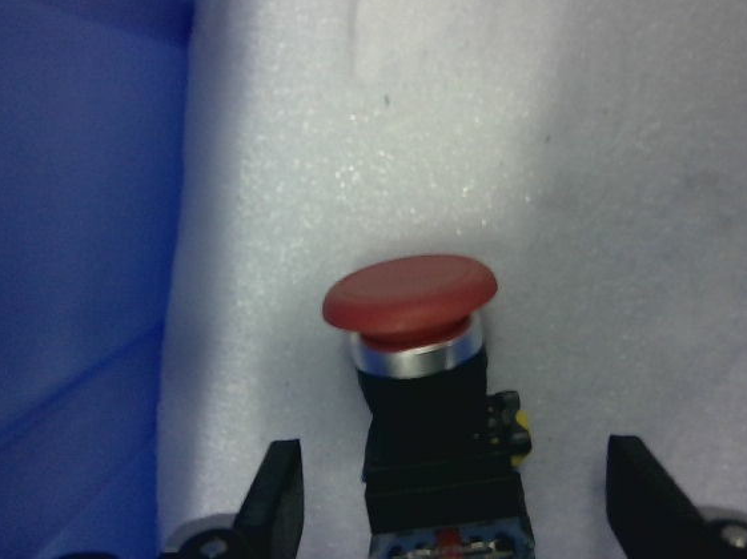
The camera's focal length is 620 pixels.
[request] Would the red mushroom-capped push-button at [406, 302] go between two walls 21 millimetres apart? Write 1 for yes and 0 for no.
[reply] 0
[request] Report the depth value at the red mushroom-capped push-button at [406, 302]. [mm] Roughly is fine.
[reply] 126
